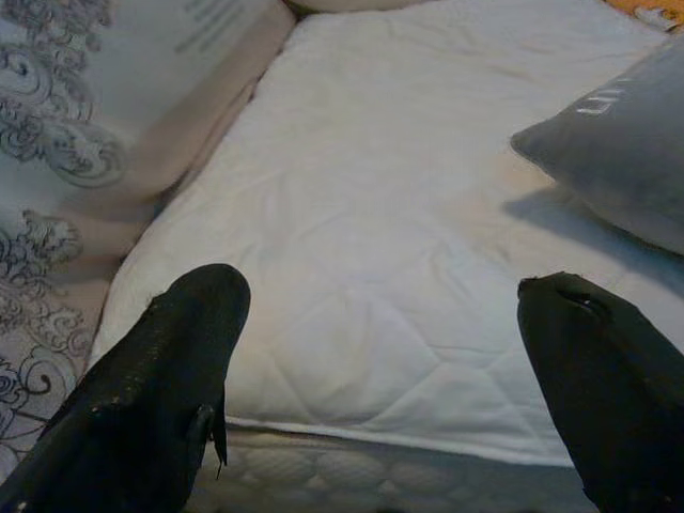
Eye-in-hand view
How far off is the pillow at column 615, row 144 from whoever took this picture?
Options: 16.7 cm | 8.2 cm | 34.0 cm
-> 34.0 cm
How far off is the point at column 548, row 18 from whoever took this picture?
Options: 28.2 cm | 90.7 cm | 61.4 cm | 41.6 cm
-> 90.7 cm
How far off is the point at column 269, row 252 from whoever took this picture?
Options: 26.5 cm | 45.8 cm
-> 45.8 cm
How far off is the point at column 33, row 423 from whoever took this picture?
Options: 14.9 cm | 32.5 cm
-> 32.5 cm
How far off is the point at column 595, row 398 from whoever took this picture?
Options: 7.3 cm | 3.4 cm | 5.0 cm
-> 7.3 cm
How far off is the point at column 327, row 312 from whoever took this picture?
Options: 39.7 cm | 22.8 cm | 68.9 cm | 13.1 cm
-> 39.7 cm
Camera-to-point at column 40, row 311 range?
Options: 37.6 cm | 18.0 cm
-> 37.6 cm
What's the distance from my viewpoint to the point at column 477, row 270?
Options: 206.3 cm | 69.5 cm | 40.4 cm | 119.8 cm
-> 40.4 cm
